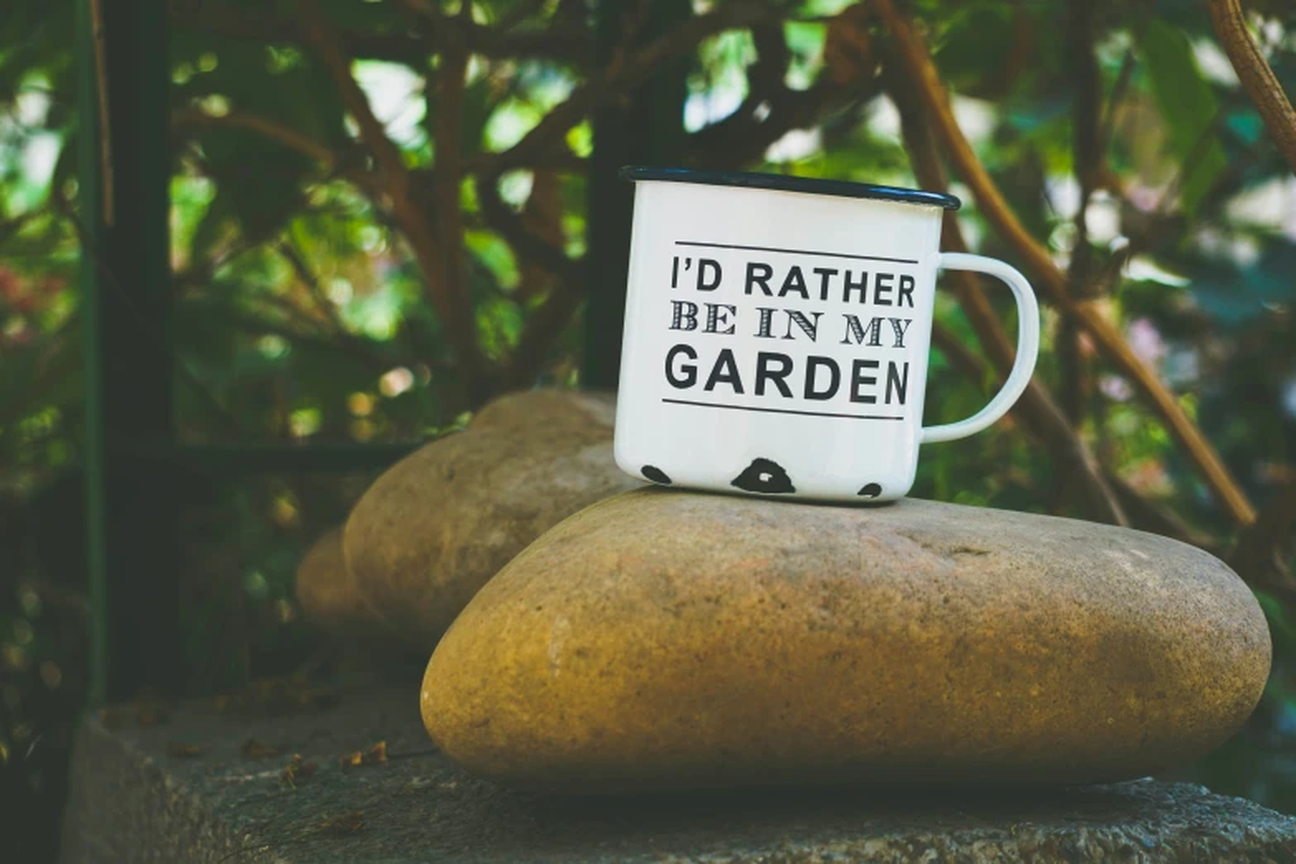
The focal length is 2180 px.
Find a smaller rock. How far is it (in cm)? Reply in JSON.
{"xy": [479, 504], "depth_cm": 65.3}
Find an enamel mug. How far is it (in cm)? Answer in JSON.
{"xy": [788, 333], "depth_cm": 55.3}
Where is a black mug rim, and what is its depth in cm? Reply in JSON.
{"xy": [792, 186], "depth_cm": 54.9}
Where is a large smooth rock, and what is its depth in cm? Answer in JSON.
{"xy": [840, 649], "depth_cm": 53.3}
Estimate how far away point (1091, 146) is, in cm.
84.8
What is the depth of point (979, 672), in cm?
54.1
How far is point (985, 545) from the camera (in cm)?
56.0
